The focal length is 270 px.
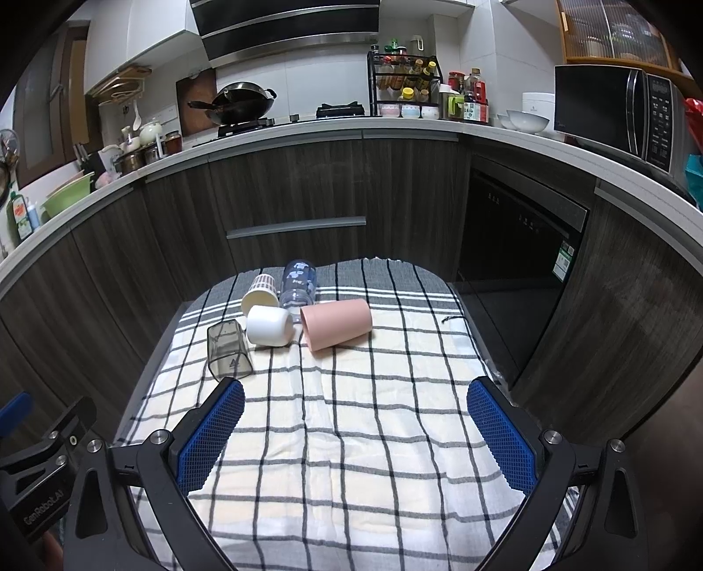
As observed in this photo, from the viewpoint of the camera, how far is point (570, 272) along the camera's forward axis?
1.465ft

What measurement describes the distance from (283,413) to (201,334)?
0.263 m

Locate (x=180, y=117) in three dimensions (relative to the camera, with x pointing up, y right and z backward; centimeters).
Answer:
(110.2, -104.7, -108.4)

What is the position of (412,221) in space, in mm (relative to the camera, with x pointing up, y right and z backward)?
(320, 230, -1045)

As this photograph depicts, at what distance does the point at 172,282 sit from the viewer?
1145 millimetres

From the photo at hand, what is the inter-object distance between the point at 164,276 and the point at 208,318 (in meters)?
0.851

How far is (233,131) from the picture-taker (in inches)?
37.24

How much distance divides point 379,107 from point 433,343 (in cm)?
111.2

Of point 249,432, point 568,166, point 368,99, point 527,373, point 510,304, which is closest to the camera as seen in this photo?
point 249,432

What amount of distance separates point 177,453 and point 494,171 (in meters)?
0.936

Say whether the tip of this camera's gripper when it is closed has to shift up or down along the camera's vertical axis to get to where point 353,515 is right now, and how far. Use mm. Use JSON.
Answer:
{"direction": "down", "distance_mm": 203}

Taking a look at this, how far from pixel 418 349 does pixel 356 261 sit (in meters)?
0.306

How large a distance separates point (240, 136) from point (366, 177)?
1.631 ft

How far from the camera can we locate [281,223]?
103.0 cm

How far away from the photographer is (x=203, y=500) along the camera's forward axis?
0.759 feet

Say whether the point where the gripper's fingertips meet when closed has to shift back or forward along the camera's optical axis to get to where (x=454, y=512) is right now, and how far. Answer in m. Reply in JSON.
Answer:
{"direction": "forward", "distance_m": 0.083}

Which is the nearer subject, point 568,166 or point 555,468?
point 555,468

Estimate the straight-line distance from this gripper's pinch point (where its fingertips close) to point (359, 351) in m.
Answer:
0.314

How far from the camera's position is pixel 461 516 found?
20.7 centimetres

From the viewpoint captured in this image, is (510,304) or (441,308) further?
(510,304)

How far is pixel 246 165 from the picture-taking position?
869mm

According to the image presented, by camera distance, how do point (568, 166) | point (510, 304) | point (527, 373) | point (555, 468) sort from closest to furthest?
1. point (555, 468)
2. point (568, 166)
3. point (527, 373)
4. point (510, 304)

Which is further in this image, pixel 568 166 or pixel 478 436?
pixel 568 166

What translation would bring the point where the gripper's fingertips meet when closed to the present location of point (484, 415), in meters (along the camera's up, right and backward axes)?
(-0.008, 0.049, 0.039)

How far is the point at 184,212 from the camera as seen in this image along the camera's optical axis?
0.954 m

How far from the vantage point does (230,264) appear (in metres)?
1.130

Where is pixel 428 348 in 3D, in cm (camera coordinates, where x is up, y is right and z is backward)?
(-7.7, 12.1, -43.2)
